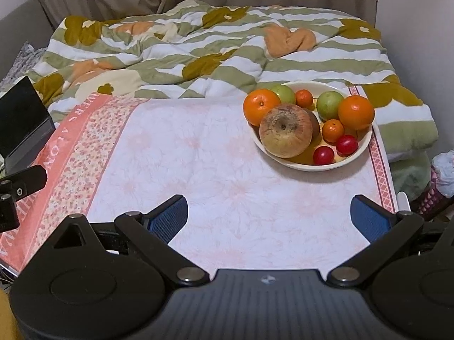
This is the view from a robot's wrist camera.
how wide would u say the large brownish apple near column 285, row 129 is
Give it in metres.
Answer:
0.073 metres.
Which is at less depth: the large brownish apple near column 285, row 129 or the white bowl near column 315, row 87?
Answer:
The large brownish apple.
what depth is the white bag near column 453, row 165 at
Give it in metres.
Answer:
0.684 metres.
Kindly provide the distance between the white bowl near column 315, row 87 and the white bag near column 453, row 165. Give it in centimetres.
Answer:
56.9 centimetres.
